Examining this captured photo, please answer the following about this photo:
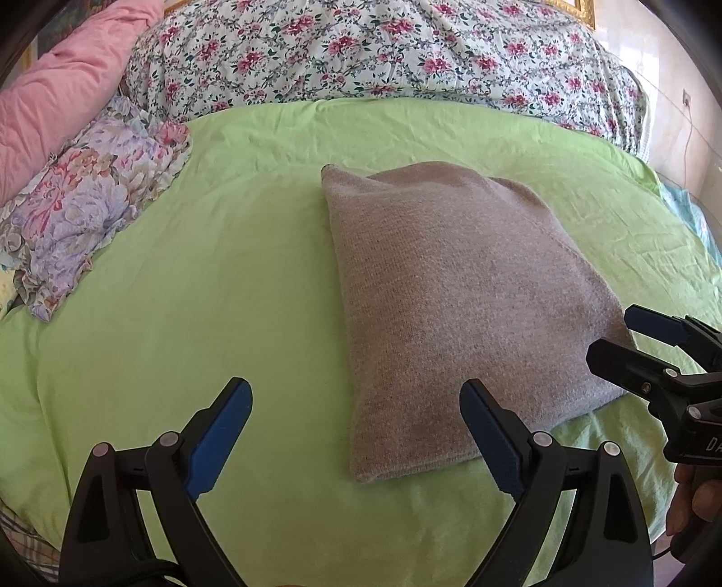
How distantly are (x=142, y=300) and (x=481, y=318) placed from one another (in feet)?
1.070

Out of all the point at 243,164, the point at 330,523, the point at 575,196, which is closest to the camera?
the point at 330,523

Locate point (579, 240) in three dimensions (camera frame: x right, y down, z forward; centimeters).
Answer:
(27.7, -7.4, 25.9)

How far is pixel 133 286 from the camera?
10.33 inches

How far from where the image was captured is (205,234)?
0.311 metres

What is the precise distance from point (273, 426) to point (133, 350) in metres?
0.170

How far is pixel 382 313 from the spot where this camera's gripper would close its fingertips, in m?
0.045

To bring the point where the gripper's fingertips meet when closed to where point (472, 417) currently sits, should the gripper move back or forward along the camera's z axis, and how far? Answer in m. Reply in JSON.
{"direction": "back", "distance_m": 0.038}

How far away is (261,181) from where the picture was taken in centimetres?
38.5

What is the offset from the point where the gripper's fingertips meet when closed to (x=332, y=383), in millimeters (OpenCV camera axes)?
(-16, 23, 56)

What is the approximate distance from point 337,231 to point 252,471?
19.3 centimetres

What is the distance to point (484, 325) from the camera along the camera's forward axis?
0.147 m

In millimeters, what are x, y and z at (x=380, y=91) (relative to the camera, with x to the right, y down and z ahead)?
(48, -410, 436)

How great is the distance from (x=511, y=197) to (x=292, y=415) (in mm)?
276

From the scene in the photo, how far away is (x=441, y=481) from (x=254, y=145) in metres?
0.559

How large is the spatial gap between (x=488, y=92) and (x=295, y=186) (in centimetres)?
43.9

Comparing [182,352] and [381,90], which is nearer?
[182,352]

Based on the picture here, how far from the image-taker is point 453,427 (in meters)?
0.131

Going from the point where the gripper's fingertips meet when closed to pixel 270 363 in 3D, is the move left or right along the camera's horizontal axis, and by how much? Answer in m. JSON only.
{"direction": "left", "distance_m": 0.063}

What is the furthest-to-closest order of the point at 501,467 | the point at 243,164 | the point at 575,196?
the point at 243,164 > the point at 575,196 > the point at 501,467

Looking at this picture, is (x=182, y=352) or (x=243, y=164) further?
(x=243, y=164)

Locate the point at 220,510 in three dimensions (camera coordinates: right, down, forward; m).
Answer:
(-0.087, 0.136, 0.127)

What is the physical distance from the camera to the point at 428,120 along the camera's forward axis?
44.1cm

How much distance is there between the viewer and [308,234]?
11.60 inches

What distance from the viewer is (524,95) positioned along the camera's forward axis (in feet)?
1.285

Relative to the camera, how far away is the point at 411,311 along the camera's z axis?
15.3 centimetres

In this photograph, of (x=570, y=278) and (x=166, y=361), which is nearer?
(x=570, y=278)
